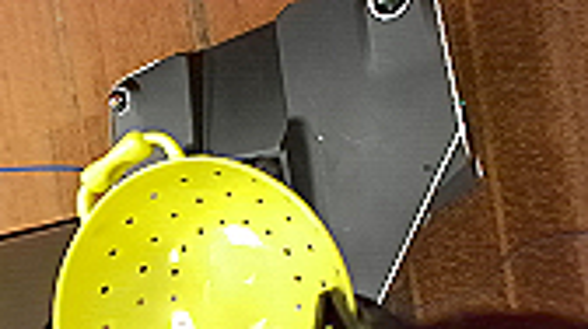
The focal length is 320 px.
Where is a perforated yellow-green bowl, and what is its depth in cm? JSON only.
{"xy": [204, 250], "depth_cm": 14.5}
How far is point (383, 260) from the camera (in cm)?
37.9
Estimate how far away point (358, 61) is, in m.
0.41
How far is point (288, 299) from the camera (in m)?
0.14
